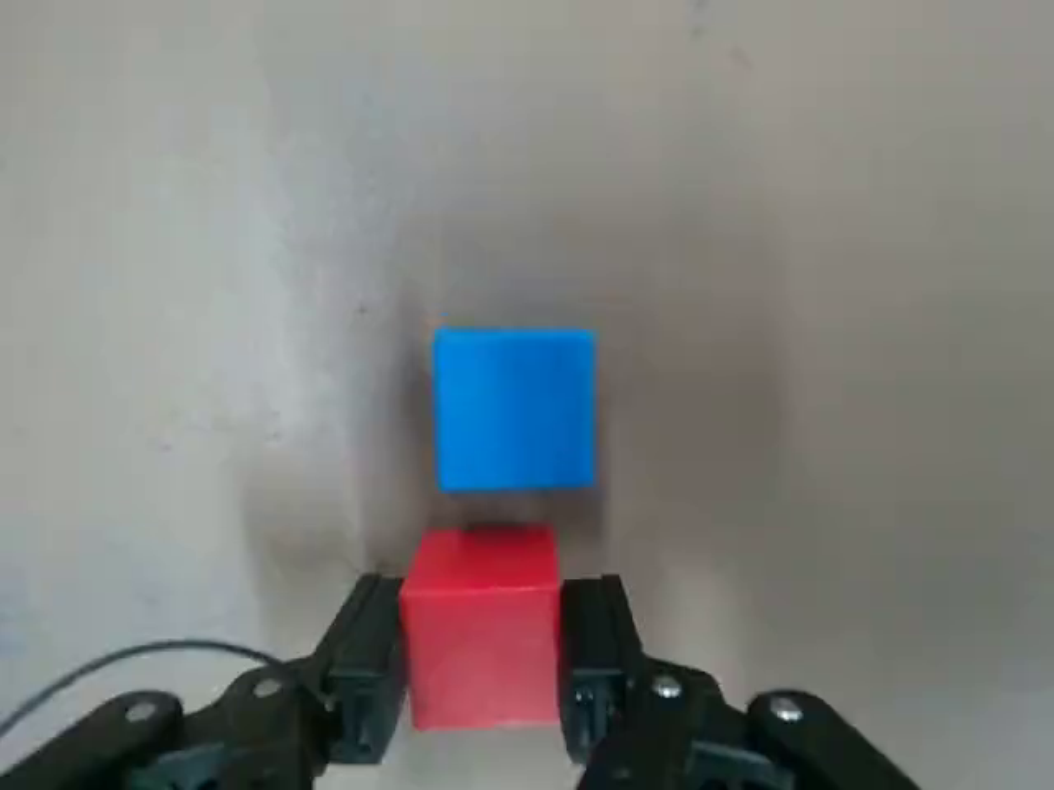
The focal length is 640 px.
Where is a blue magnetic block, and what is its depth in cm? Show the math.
Location: (514, 387)
Edges: (513, 329), (513, 489)
Size in the image = 489 - 329 = 160 px
True size: about 3.5 cm
Distance = focal length * true size / size in the image = 640 * 3.5 / 160 = 14.0 cm
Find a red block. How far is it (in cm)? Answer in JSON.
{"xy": [481, 588], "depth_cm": 12.7}
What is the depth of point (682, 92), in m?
0.167
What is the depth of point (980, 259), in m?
0.181
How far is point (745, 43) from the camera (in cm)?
16.7
